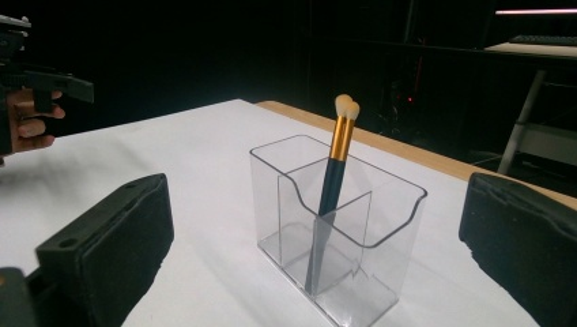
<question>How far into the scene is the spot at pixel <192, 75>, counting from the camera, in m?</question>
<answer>1.278m</answer>
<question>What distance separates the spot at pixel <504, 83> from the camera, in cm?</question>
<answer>173.9cm</answer>
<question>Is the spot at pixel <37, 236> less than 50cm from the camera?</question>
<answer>yes</answer>
